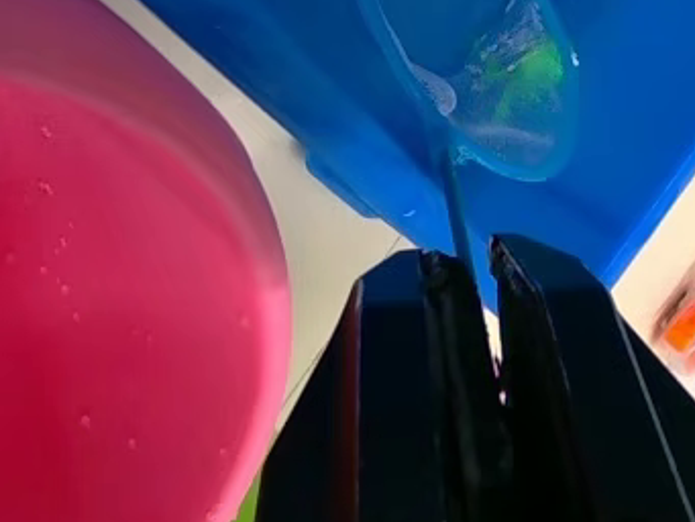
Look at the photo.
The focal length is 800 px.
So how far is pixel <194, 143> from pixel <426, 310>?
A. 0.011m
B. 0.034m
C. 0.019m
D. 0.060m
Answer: B
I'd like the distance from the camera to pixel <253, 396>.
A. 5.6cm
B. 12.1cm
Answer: B
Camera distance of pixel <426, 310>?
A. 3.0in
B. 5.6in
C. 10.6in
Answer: A
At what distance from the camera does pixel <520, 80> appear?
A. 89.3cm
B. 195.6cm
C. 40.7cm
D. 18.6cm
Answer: D
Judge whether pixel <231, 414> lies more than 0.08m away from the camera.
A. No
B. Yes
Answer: B
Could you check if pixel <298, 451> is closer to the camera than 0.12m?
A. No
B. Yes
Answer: B
